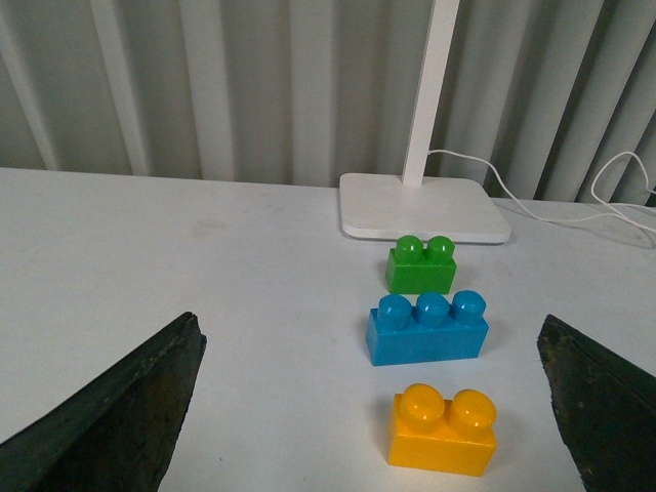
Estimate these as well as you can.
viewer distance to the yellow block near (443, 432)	25.7 cm.
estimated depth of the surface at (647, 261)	51.6 cm.
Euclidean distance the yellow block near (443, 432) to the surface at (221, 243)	35.0 cm.
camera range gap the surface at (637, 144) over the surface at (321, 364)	23.4 cm.
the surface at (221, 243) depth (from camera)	51.1 cm.
